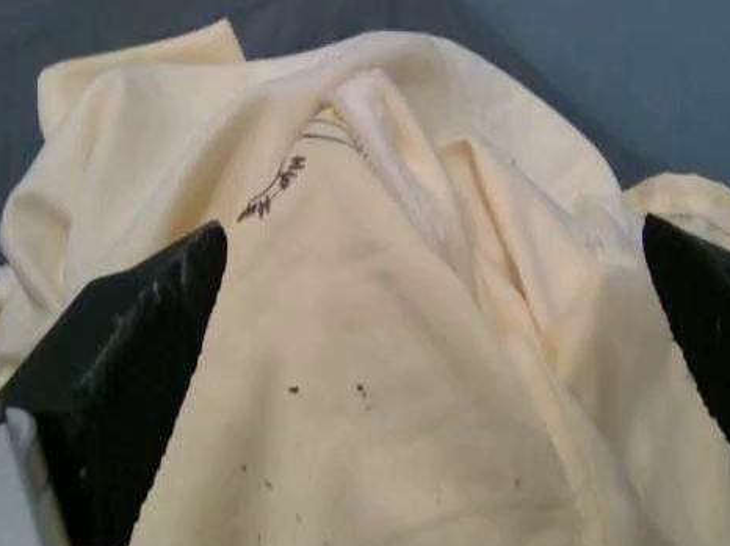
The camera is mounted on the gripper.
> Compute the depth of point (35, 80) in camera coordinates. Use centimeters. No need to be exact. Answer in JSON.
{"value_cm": 29}
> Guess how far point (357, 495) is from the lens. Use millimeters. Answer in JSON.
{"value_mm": 148}
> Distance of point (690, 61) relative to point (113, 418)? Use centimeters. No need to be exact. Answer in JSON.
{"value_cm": 42}
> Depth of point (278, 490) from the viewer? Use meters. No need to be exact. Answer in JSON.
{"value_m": 0.15}
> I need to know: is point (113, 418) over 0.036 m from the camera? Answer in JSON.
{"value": true}
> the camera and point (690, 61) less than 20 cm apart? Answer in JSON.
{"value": false}
